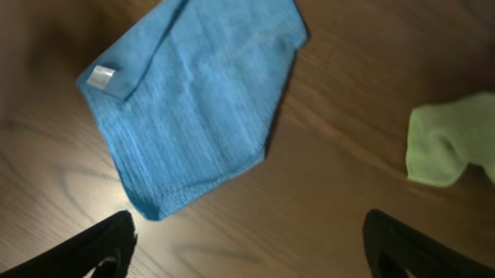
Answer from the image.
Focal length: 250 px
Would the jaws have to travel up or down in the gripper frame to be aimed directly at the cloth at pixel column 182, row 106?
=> down
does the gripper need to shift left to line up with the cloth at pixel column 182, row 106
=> yep
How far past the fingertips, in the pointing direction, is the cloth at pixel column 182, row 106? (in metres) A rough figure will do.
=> about 0.25 m
